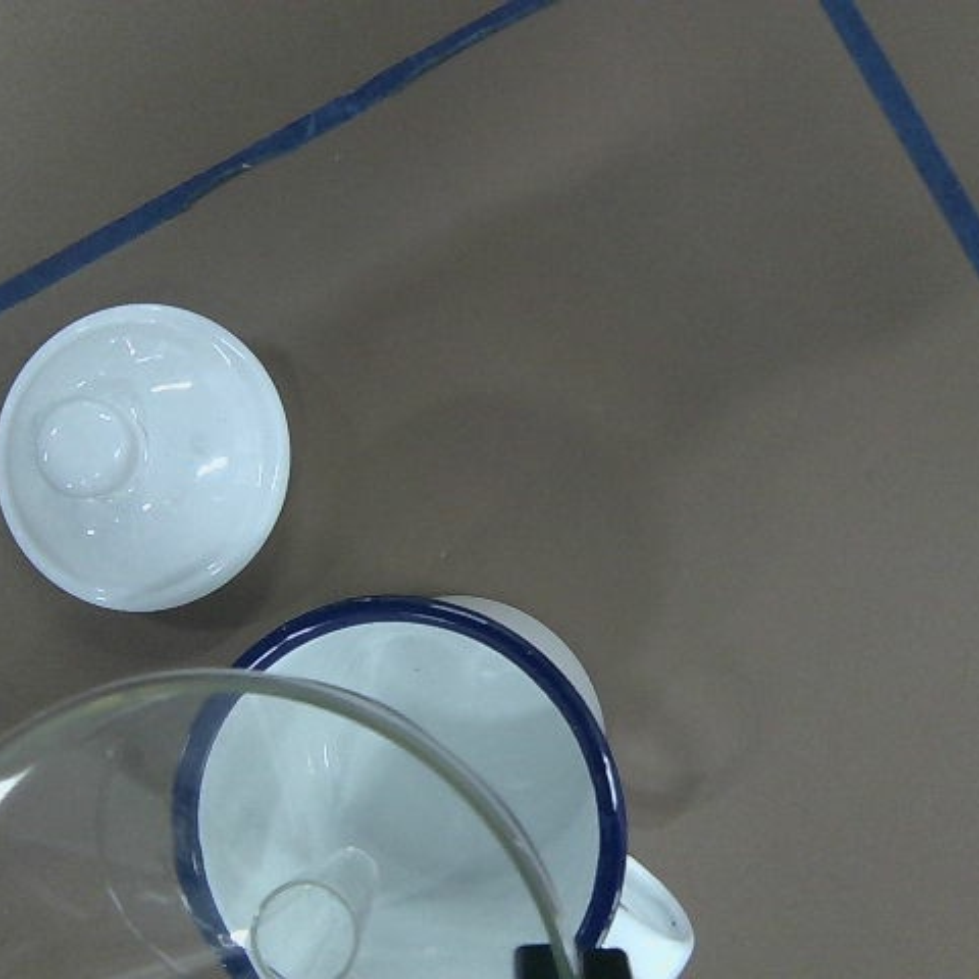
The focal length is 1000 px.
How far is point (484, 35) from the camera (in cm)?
33.5
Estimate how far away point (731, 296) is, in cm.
32.3
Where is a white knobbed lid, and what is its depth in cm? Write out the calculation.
Position in the image: (143, 455)
Edge pixels: (142, 304), (142, 612)
Apparent size = 612 - 304 = 308 px
True size ≈ 10.0 cm
Distance from the camera = focal length × true size / apparent size = 1000 × 10.0 / 308 = 32.5 cm
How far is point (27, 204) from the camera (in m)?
0.350
